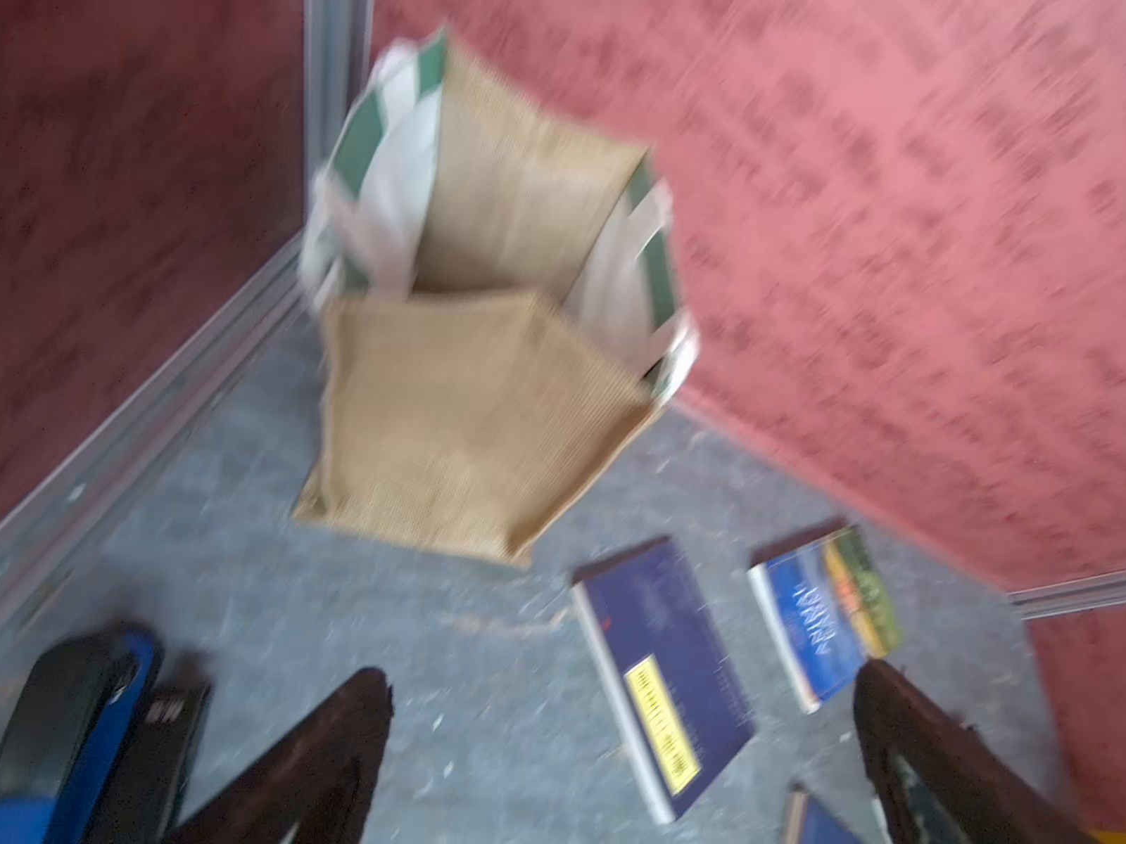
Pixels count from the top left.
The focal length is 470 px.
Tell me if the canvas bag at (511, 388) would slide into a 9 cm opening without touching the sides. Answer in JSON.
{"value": false}

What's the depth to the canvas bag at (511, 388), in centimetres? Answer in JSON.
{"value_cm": 26.2}

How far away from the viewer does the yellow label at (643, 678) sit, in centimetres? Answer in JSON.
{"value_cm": 41.5}

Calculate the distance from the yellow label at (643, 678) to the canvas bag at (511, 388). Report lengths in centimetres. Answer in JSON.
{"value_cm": 28.7}

